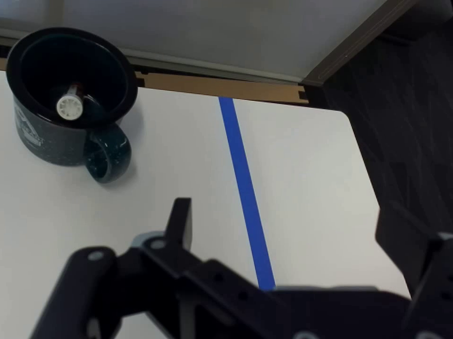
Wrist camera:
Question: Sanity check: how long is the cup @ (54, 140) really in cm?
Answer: 13.0 centimeters

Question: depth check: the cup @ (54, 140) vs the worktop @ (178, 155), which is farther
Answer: the worktop

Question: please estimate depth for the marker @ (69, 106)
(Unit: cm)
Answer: 26.9 centimeters

